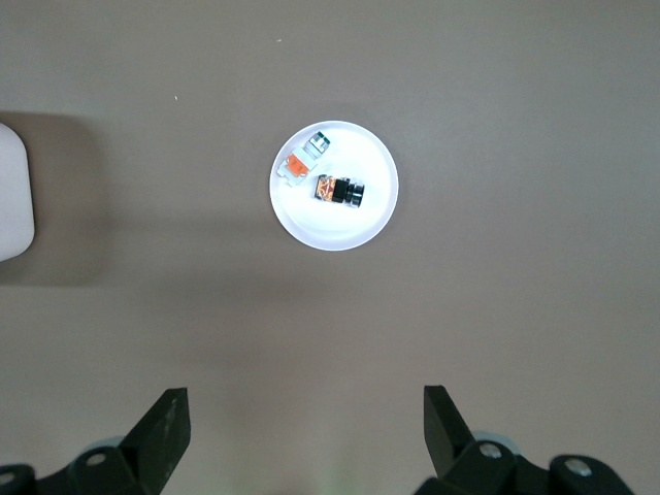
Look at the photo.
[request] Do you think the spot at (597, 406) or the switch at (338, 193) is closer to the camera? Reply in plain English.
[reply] Depth-wise, of the spot at (597, 406) and the switch at (338, 193), the nearer is the switch at (338, 193).
